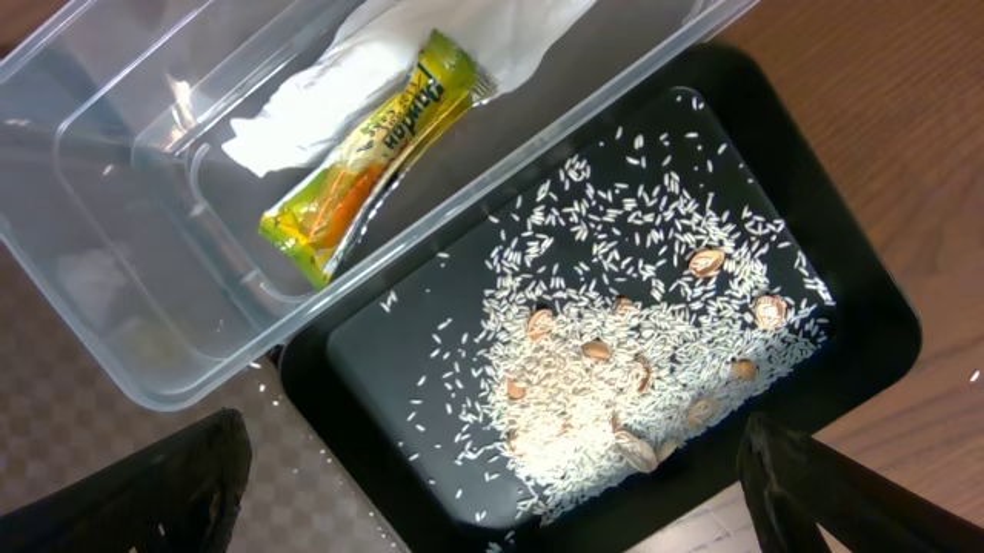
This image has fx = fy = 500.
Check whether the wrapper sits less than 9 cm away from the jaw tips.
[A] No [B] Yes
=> A
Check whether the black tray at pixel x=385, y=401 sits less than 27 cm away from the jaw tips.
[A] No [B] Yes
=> B
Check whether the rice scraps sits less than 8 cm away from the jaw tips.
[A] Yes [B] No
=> B
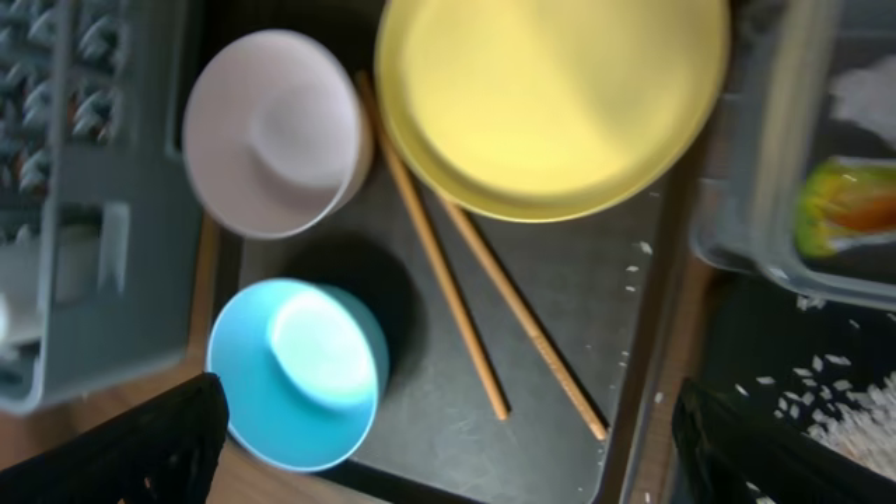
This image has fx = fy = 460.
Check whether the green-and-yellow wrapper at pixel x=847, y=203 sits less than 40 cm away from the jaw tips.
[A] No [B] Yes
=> B
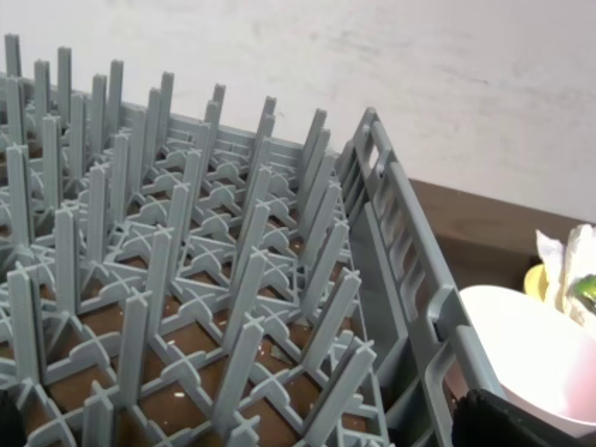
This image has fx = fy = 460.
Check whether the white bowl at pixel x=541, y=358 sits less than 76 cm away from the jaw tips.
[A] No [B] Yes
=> B
